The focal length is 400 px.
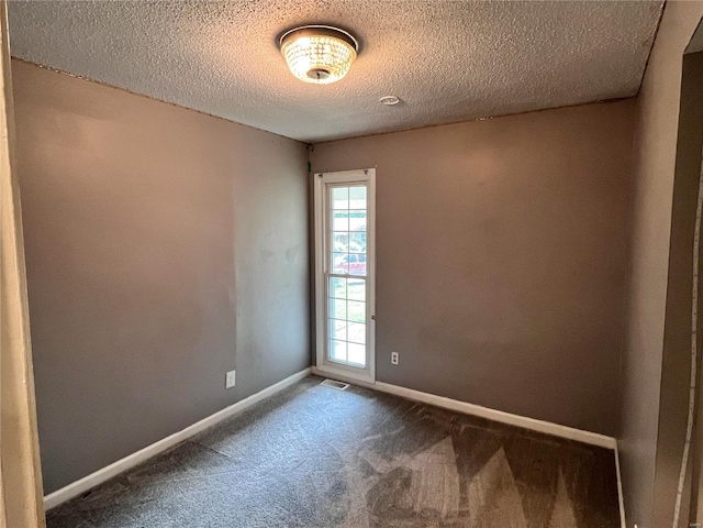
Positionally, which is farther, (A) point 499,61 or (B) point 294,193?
(B) point 294,193

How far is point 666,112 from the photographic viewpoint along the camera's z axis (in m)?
1.40

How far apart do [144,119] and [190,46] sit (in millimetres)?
908

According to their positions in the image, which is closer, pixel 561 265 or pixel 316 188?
pixel 561 265

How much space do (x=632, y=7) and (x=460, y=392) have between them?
272 cm

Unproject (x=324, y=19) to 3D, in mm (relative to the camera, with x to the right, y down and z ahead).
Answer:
(-107, -974, 1594)

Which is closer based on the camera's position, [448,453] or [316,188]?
[448,453]

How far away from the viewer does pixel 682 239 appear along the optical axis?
1.18 meters

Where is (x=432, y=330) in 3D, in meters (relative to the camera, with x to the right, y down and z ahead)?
(0.69, 0.57, 3.41)

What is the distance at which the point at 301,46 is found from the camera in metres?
1.69

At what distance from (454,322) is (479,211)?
922mm

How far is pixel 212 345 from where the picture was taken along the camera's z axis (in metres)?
3.07

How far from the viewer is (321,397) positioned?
11.6 feet

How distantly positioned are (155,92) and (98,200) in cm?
75

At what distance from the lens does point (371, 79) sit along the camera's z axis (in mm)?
2230

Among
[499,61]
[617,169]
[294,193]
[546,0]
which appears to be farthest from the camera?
[294,193]

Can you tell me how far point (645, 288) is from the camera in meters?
1.69

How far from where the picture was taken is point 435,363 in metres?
3.42

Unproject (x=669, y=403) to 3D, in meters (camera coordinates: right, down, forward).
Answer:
(0.96, 0.42, 1.21)

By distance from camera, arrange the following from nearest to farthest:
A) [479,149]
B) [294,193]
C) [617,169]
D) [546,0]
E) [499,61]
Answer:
[546,0]
[499,61]
[617,169]
[479,149]
[294,193]

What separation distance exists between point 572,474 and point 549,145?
84.6 inches

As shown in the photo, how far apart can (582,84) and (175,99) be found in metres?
2.49

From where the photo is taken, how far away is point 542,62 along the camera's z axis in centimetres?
201
